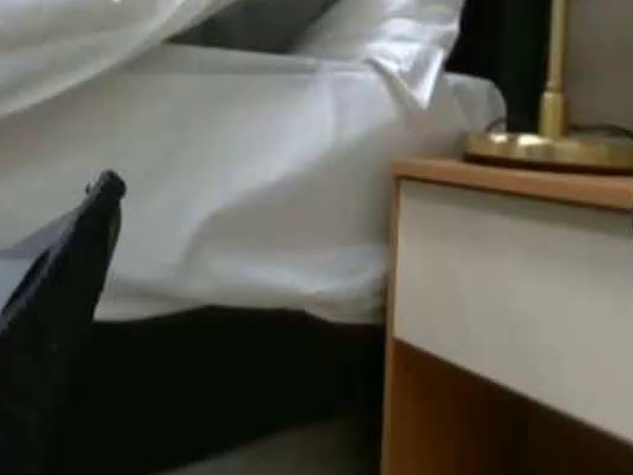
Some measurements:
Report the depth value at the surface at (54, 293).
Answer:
0.10m
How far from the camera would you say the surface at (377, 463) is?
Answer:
0.85m
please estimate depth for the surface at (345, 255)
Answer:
0.71m
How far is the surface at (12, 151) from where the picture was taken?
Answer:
0.51m
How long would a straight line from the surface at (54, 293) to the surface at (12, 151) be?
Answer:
0.47m
